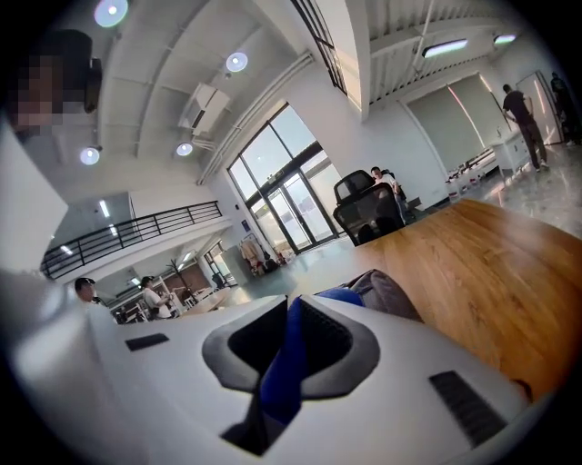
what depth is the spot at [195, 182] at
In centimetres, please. 527.6
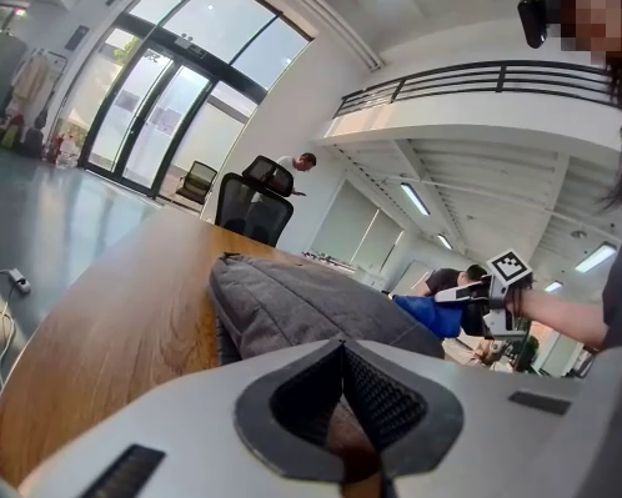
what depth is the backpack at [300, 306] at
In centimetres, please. 20.4
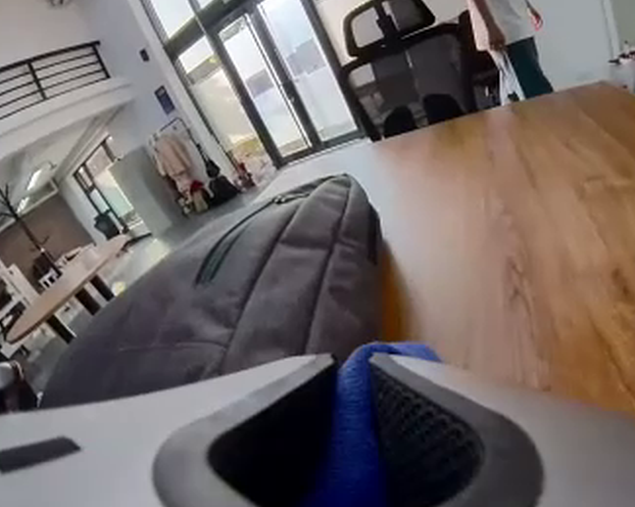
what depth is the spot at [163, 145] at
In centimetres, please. 484.3
